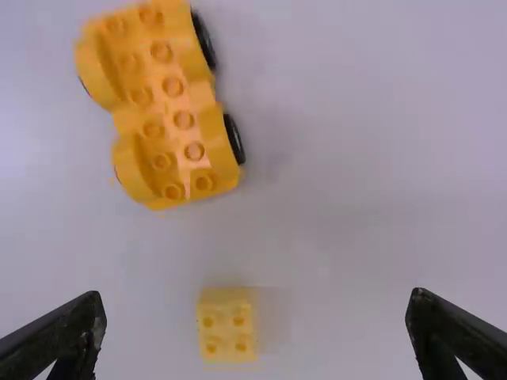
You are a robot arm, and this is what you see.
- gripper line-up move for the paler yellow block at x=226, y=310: left 0.016 m, down 0.055 m
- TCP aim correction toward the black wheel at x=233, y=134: left 0.011 m, up 0.034 m
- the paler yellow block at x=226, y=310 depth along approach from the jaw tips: 0.050 m
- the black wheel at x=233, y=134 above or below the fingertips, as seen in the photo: above
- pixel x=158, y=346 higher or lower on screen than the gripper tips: lower
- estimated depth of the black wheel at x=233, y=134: 0.145 m
